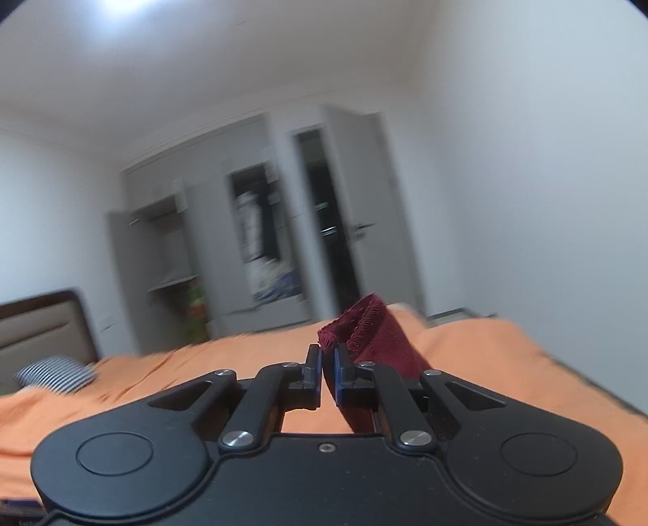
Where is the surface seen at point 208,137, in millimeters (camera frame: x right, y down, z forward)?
(-1212, -1397, 2606)

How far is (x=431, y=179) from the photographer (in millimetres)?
2667

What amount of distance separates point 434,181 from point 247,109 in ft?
6.448

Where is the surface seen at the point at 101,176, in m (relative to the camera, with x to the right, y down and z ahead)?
(-2.342, -1.041, 2.316)

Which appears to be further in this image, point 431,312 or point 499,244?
point 431,312

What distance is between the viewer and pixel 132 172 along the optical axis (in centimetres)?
265.5

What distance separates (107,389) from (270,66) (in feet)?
9.217

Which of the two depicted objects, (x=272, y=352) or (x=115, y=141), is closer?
(x=272, y=352)

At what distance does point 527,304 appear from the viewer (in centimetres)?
171.0

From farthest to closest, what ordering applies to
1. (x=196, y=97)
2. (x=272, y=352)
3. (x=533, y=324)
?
1. (x=196, y=97)
2. (x=533, y=324)
3. (x=272, y=352)

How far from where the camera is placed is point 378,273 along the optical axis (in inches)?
90.31

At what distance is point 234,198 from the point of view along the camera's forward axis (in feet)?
9.171

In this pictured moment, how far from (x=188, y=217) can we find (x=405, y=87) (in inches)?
96.92

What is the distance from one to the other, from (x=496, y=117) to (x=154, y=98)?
2811 millimetres

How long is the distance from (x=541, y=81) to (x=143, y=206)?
11.343 ft

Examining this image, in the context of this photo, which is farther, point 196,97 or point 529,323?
point 196,97

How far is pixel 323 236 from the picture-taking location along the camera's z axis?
292.7 centimetres

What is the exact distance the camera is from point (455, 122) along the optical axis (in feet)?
6.438

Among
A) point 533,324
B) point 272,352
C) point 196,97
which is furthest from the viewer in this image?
point 196,97

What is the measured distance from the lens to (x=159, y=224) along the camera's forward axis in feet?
10.863

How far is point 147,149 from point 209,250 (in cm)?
141.2

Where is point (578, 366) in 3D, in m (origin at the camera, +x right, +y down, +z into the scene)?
(1.399, 0.499, 1.215)

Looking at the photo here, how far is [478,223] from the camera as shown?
2141 millimetres
